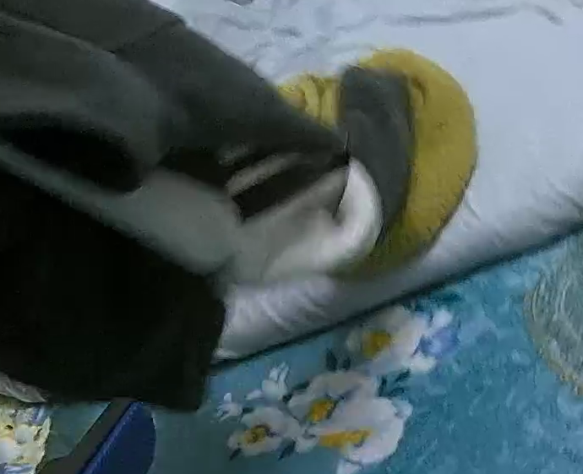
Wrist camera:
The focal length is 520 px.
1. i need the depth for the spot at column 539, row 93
0.509 metres.
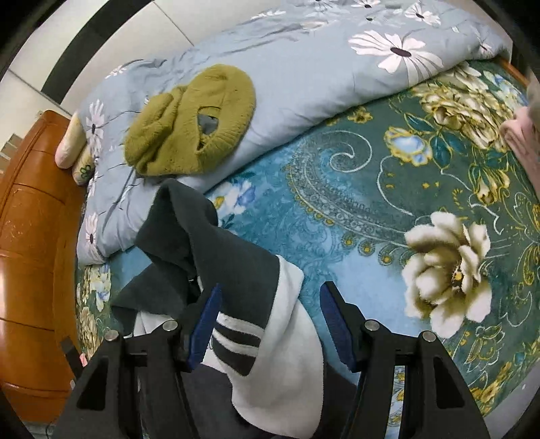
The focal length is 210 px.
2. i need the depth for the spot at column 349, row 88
0.273 metres.
